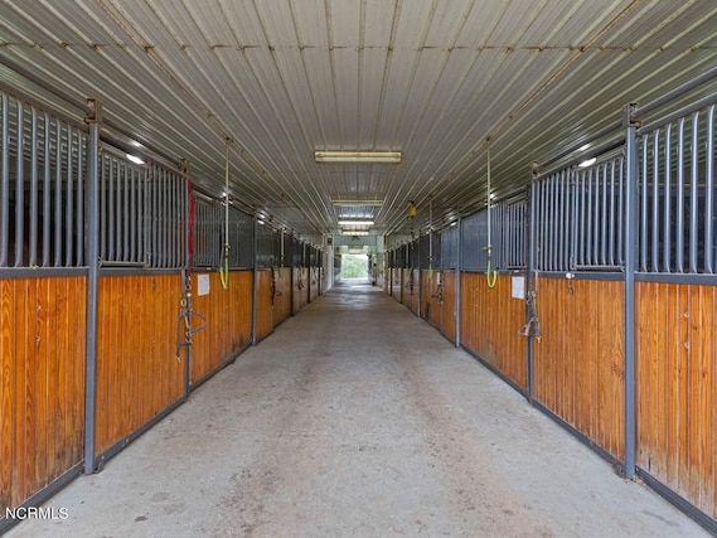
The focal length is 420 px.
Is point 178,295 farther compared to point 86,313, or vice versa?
point 178,295

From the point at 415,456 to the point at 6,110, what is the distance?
8.96 ft

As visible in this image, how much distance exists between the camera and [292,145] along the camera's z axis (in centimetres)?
546

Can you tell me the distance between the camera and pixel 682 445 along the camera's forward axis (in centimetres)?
201

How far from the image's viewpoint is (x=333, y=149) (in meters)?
5.62

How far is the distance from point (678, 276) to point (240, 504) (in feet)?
7.91

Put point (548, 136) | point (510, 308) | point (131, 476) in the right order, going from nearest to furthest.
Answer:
1. point (131, 476)
2. point (510, 308)
3. point (548, 136)

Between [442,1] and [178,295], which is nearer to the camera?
[442,1]

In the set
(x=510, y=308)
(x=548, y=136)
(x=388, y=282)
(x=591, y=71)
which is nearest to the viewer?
(x=591, y=71)

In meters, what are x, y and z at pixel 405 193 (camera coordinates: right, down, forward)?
(0.97, -1.57, 8.72)

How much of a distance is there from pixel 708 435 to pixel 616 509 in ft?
1.83

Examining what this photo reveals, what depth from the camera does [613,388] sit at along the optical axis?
8.16 feet

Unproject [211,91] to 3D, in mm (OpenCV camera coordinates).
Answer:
(-1345, -1621, 3818)

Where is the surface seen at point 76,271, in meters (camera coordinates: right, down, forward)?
(-1.53, 0.01, 2.26)

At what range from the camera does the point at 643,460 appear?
2277mm

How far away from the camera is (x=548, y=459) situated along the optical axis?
257 centimetres

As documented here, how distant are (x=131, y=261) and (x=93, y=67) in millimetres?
1761

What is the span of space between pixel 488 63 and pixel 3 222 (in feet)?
10.8

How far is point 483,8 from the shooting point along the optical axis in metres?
2.62

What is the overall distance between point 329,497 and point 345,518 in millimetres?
198

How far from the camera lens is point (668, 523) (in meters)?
1.93

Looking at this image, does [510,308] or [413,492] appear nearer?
[413,492]

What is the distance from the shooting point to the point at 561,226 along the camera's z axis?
318cm
